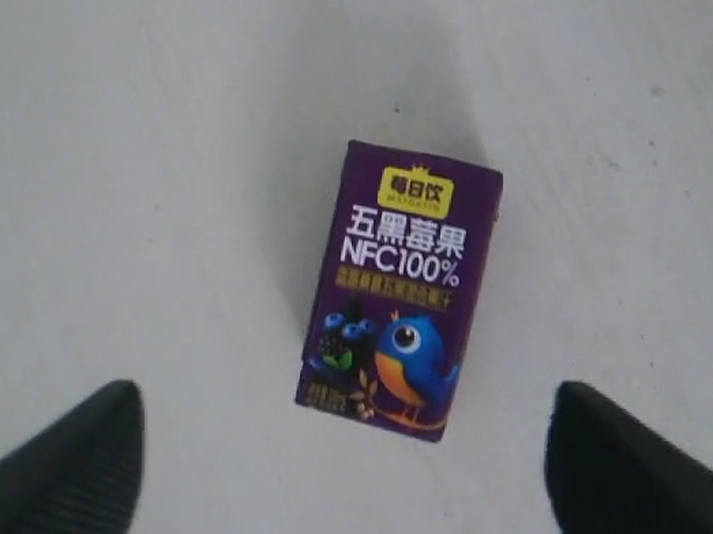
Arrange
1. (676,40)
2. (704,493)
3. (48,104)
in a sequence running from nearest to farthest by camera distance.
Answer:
(704,493) → (676,40) → (48,104)

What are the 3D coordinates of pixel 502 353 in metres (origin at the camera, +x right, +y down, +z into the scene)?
(0.053, 0.031, 0.244)

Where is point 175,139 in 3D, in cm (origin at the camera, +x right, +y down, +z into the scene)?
(-7.0, -4.9, 25.8)

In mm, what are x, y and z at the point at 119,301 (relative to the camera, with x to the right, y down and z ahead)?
(-92, 13, 262)

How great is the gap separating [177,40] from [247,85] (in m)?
0.033

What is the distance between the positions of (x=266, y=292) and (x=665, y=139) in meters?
0.153

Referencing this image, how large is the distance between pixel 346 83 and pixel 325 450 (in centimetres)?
13.7

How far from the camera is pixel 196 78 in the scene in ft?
0.841

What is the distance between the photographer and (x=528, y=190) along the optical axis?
0.790 feet

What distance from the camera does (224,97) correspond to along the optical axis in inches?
10.04

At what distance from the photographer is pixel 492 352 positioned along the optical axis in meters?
0.244

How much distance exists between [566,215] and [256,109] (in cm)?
12.1

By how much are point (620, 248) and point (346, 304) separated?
0.328 ft

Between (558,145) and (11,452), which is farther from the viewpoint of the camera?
(558,145)

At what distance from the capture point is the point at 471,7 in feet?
0.796

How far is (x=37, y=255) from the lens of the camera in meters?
0.266

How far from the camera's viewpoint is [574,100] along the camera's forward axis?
238 millimetres

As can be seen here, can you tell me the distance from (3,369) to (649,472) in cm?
25.0

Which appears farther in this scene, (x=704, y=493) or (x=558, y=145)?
(x=558, y=145)

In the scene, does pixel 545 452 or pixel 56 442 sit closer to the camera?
pixel 56 442

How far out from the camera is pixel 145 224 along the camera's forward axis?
260 millimetres

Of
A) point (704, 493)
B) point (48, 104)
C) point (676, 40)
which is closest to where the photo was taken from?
point (704, 493)

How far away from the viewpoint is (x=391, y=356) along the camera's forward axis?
0.214 meters
